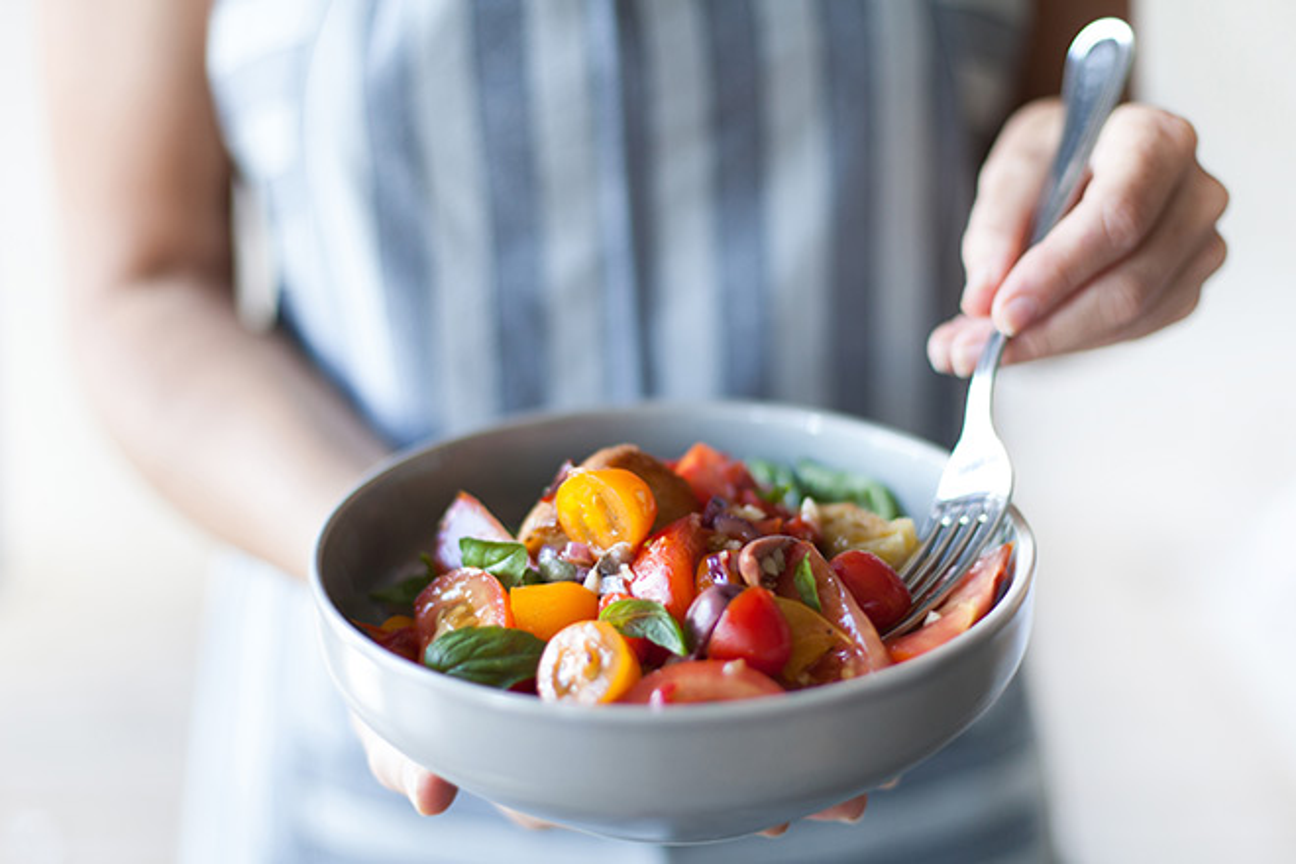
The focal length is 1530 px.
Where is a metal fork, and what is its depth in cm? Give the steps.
Position in the image: (980, 442)
Edge pixels: (916, 625), (1116, 18)
Size in the image = sqrt((1116 - 916)^2 + (625 - 18)^2) = 639 px
True size: about 19.6 cm
Depth = focal length * true size / size in the image = 1530 * 19.6 / 639 = 46.9 cm
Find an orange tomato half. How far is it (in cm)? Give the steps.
Position in the image: (605, 507)
Edge pixels: (554, 501), (656, 513)
Size in the image = sqrt((656 - 554)^2 + (513 - 501)^2) = 103 px
True size: about 3.0 cm
Depth = focal length * true size / size in the image = 1530 * 3.0 / 103 = 44.6 cm
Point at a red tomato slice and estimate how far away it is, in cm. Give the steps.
Position in the image: (702, 684)
Edge pixels: (621, 698), (782, 688)
Size in the image = sqrt((782 - 621)^2 + (698 - 688)^2) = 161 px
True size: about 4.0 cm
Depth = focal length * true size / size in the image = 1530 * 4.0 / 161 = 38.0 cm
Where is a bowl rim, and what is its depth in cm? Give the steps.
Position in the image: (652, 713)
Edge pixels: (311, 590), (1024, 601)
Size in the image = sqrt((1024 - 311)^2 + (601 - 590)^2) = 713 px
True size: about 16.9 cm
Depth = focal length * true size / size in the image = 1530 * 16.9 / 713 = 36.3 cm
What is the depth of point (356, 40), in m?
0.637
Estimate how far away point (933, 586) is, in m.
0.444
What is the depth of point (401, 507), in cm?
49.7
